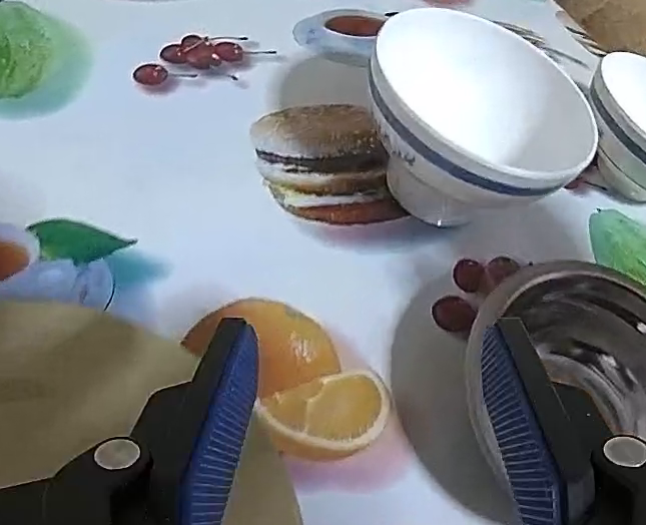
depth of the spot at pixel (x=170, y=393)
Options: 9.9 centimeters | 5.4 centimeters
9.9 centimeters
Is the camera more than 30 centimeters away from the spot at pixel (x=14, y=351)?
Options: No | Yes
No
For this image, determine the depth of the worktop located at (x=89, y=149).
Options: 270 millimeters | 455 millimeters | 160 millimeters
270 millimeters
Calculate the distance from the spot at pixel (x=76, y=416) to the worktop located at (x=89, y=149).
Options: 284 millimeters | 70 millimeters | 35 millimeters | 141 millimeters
141 millimeters
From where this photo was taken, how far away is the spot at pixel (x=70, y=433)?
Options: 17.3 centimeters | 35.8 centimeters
17.3 centimeters
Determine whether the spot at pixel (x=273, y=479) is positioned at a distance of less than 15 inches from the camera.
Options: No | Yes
Yes
